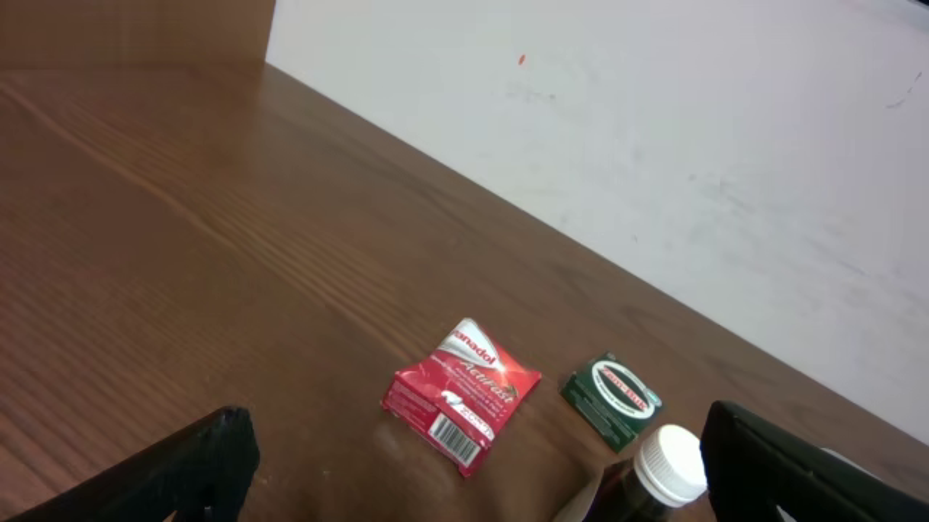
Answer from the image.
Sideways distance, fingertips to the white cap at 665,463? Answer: That's 3 inches to the right.
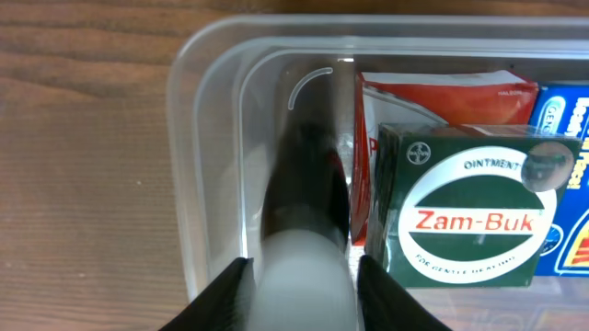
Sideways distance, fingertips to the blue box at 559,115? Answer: That's 4 inches to the right.
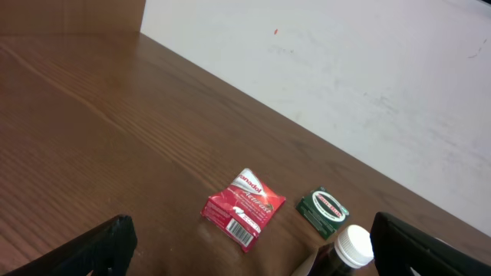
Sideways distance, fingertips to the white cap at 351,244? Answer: That's 3 inches to the right.
